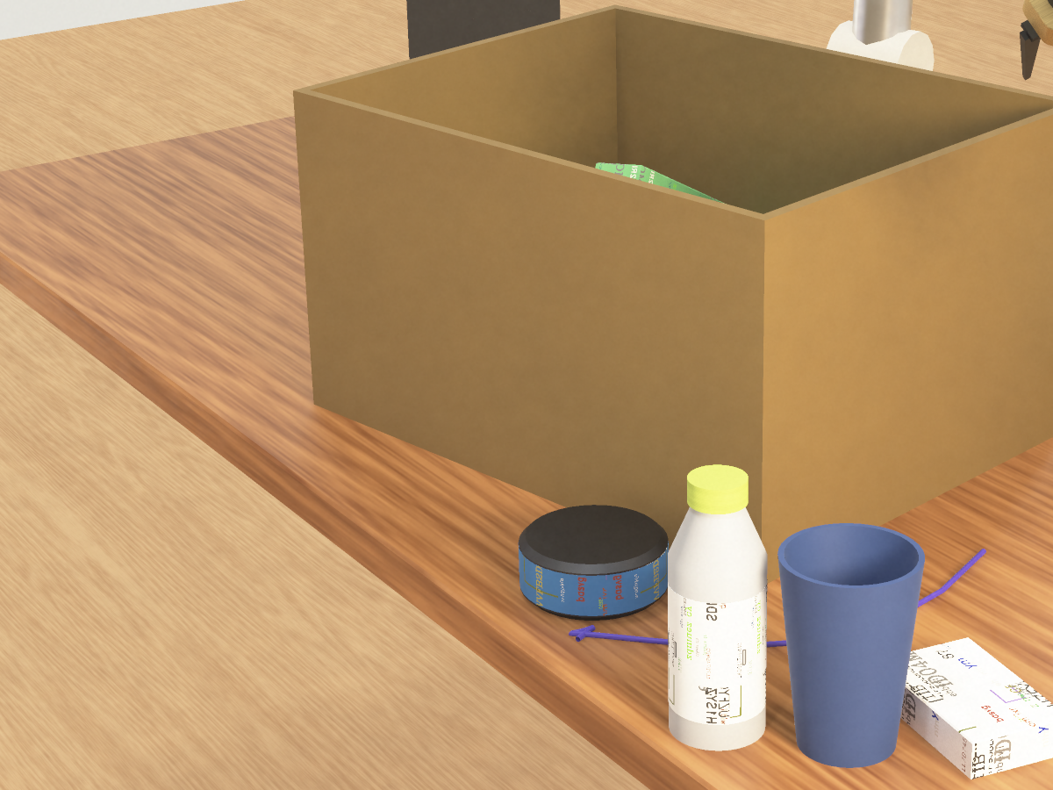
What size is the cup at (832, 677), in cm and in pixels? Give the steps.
Actual span ~ 12.0 cm
Edges: (819, 762), (856, 523)
Span in the image = sqrt((856 - 819)**2 + (762 - 523)**2) = 242 px
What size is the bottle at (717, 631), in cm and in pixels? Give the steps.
Actual span ~ 14.5 cm
Edges: (717, 465), (717, 750)
Span in the image = 750 - 465 = 285 px
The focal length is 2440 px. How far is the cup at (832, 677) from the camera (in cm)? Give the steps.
Distance from the camera = focal length * actual span / span in the image = 2440 * 12.0 / 242 = 121.0 cm
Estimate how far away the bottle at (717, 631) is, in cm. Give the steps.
Distance from the camera = focal length * actual span / span in the image = 2440 * 14.5 / 285 = 124.1 cm
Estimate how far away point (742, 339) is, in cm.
134.3
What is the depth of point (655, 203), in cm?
136.2
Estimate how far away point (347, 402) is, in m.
1.629
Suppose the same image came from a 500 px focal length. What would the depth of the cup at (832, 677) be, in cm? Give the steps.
Distance from the camera = focal length * actual span / span in the image = 500 * 12.0 / 242 = 24.8 cm
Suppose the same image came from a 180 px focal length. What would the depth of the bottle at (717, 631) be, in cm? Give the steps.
Distance from the camera = focal length * actual span / span in the image = 180 * 14.5 / 285 = 9.2 cm
